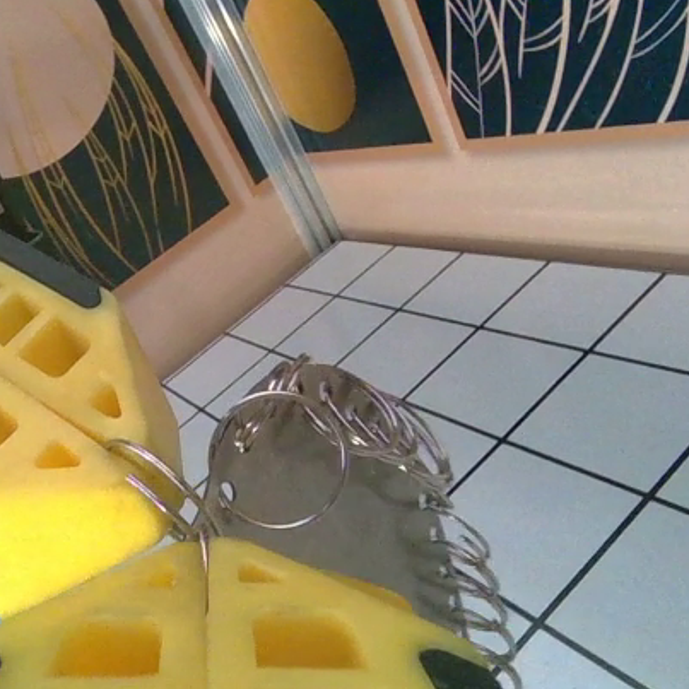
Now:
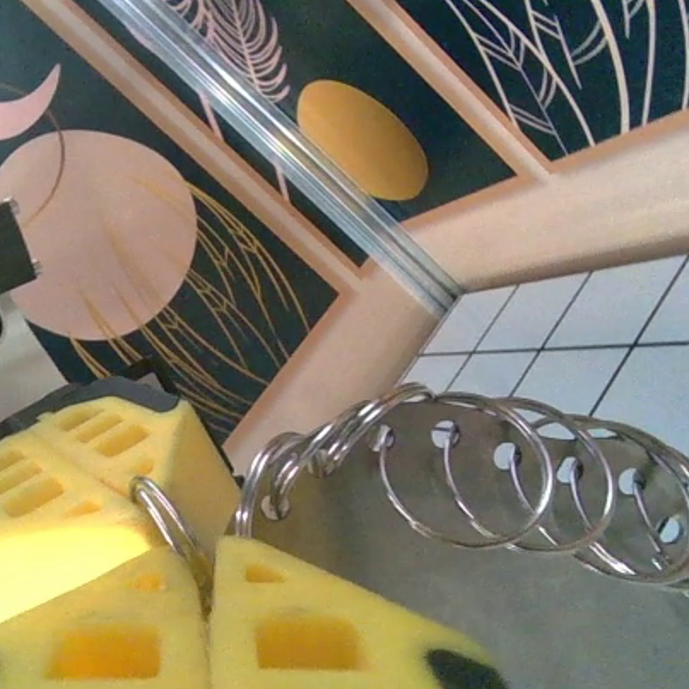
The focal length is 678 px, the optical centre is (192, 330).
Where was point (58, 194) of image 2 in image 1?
out of view
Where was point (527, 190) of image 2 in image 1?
[435, 159]
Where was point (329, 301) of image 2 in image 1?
[217, 208]
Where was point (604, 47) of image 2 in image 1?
[556, 43]
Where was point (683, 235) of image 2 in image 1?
[555, 243]
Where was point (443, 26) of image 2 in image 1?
out of view
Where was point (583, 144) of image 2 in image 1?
[501, 132]
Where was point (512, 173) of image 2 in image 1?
[427, 138]
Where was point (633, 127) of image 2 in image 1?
[548, 130]
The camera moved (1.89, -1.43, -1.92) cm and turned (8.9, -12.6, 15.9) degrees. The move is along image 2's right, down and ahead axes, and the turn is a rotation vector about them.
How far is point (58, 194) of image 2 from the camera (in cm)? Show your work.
Match in image 1: out of view, so can't triangulate
Estimated depth ≈ 79.6 cm
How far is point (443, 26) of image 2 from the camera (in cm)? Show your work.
Match in image 1: out of view, so can't triangulate
Estimated depth ≈ 57.0 cm
